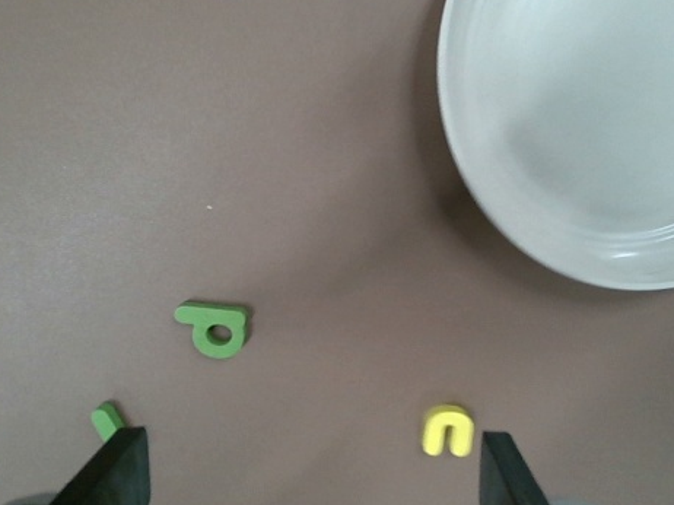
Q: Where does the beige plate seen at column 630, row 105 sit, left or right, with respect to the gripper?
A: Right.
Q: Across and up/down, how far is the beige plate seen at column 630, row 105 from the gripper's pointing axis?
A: 5.5 inches right and 4.3 inches up.
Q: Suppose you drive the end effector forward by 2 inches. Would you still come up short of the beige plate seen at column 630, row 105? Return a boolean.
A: True
